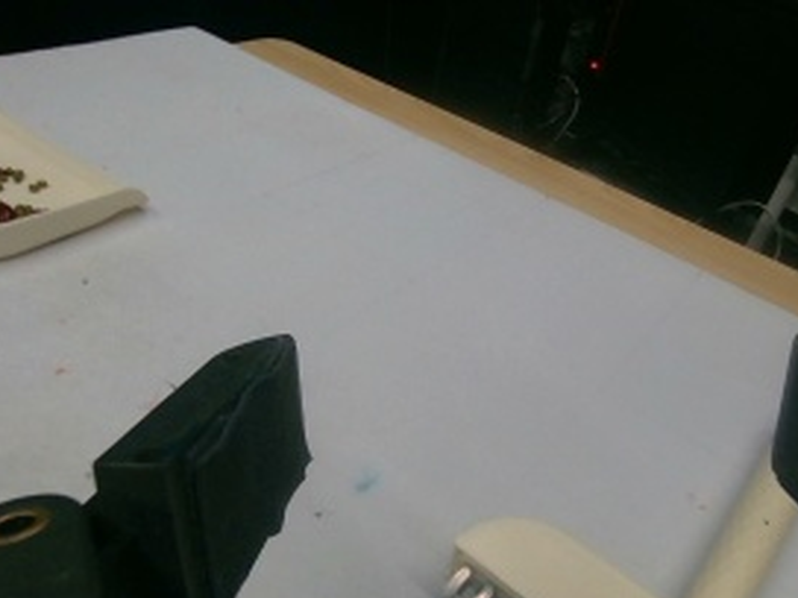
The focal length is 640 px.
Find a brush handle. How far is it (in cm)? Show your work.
Pixel: (720, 596)
Endpoints: (720, 535), (772, 561)
Span in pixels = √((772 − 720)² + (561 − 535)²) = 58 px
Real span ≈ 2.0 cm
Depth = focal length × real span / span in pixels = 640 × 2.0 / 58 = 22.1 cm
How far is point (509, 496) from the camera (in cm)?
25.7
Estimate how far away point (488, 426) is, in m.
0.28
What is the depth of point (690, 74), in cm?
172.0
